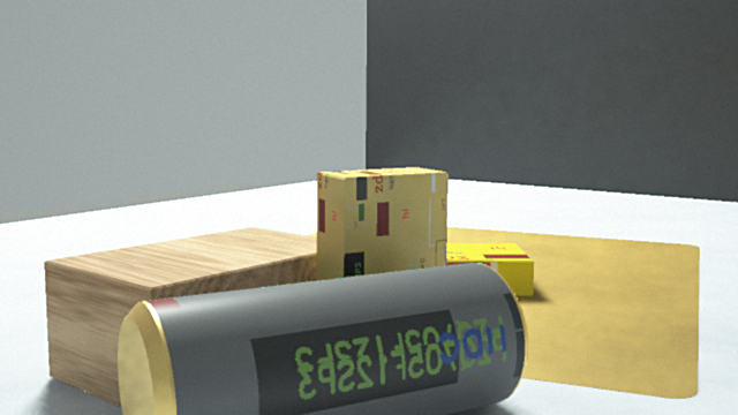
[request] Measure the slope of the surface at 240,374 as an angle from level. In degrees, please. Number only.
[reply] 69
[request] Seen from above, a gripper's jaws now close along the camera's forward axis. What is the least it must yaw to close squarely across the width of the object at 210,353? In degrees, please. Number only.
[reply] 30
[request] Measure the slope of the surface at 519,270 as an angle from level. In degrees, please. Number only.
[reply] 90
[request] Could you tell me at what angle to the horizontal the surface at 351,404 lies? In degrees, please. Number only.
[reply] 76
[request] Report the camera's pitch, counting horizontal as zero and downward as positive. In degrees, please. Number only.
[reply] 8
